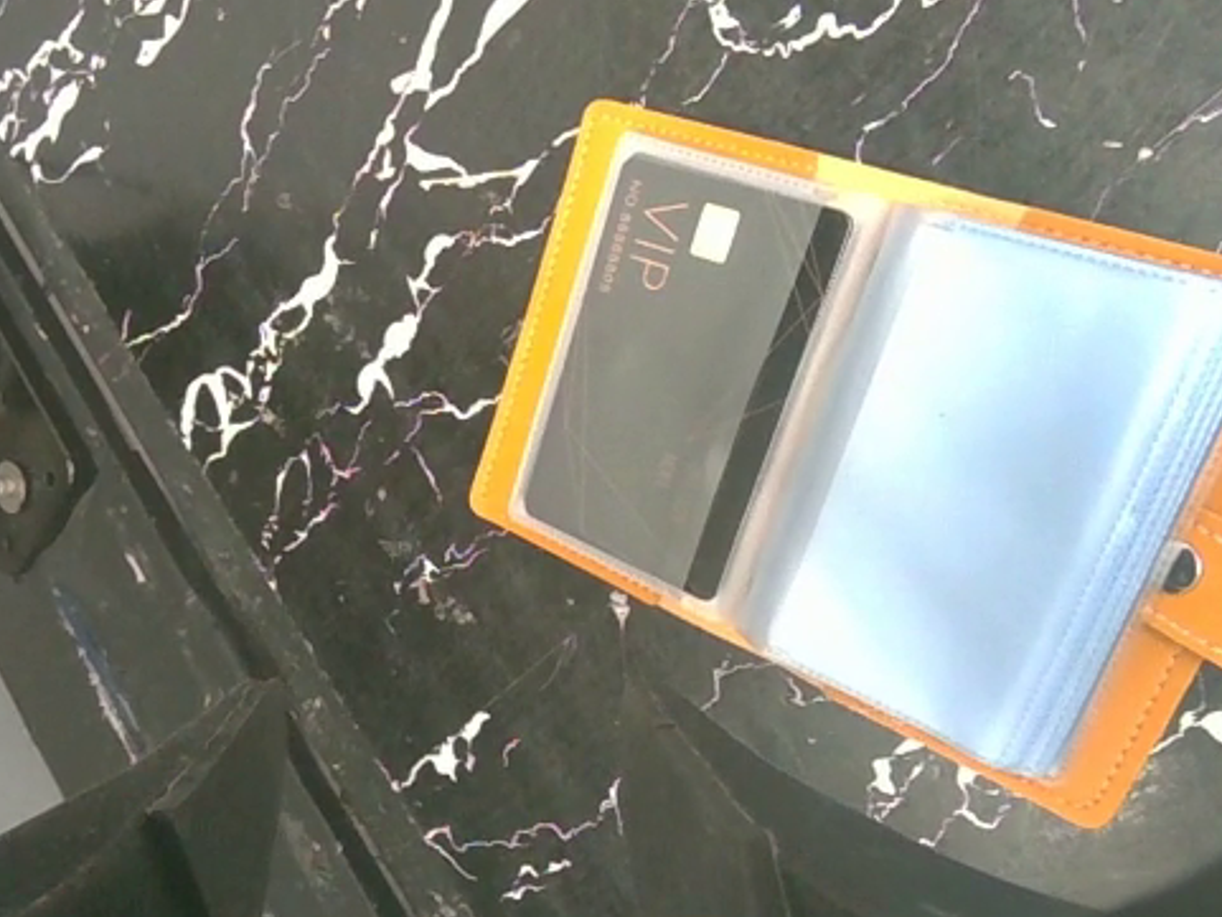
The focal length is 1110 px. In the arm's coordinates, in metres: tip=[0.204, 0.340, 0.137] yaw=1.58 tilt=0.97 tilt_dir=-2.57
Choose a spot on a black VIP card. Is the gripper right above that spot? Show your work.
Black VIP card: pixel (682, 372)
Spot straight below the gripper: (760, 608)
Offset right in the image: about -0.019 m
Offset up in the image: about 0.050 m
Image right, in the arm's axes = (cos(yaw), sin(yaw)) = (cos(1.58), sin(1.58)) = (-0.009, 1.000)
Image up, in the arm's axes = (-sin(yaw), cos(yaw)) = (-1.000, -0.009)
Move = offset right * image right + offset up * image up = -0.019 * (-0.009, 1.000) + 0.050 * (-1.000, -0.009) = (-0.050, -0.019) m
Goal = tip + move = (0.204, 0.340) + (-0.050, -0.019) = (0.154, 0.321) m
Distance to move = sqrt((-0.050)^2 + (-0.019)^2) = 0.053 m
Lined up (within 0.02 m)? 0.053 >= 0.02, so no
